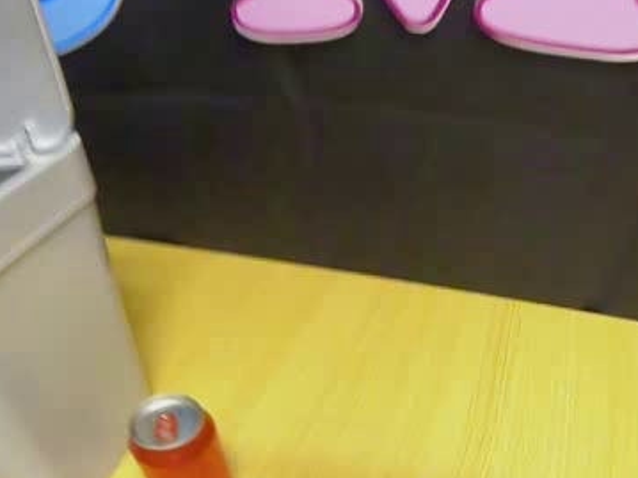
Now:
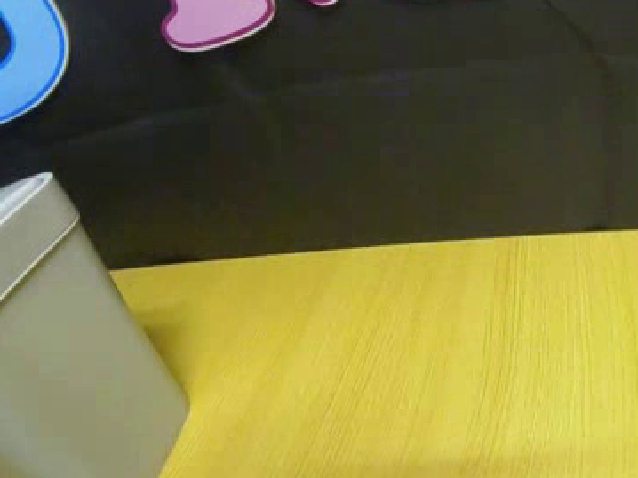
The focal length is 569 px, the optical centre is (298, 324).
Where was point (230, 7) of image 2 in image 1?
[313, 5]
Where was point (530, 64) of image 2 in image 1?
[593, 141]
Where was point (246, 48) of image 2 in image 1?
[314, 52]
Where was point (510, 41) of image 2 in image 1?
[583, 115]
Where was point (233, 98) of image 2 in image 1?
[280, 97]
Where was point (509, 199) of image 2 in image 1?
[521, 260]
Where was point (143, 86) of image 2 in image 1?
[189, 60]
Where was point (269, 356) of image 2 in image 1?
[246, 368]
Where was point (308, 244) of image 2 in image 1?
[305, 258]
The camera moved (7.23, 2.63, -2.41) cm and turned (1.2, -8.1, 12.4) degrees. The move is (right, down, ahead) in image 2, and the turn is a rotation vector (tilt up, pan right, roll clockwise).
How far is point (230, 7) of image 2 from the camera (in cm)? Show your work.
In image 1: (313, 5)
Lens distortion: too large to triangulate
Depth by eye ≈ 45.3 cm
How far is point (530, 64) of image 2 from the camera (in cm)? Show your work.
In image 1: (593, 141)
Lens distortion: too large to triangulate
Depth by eye ≈ 42.8 cm
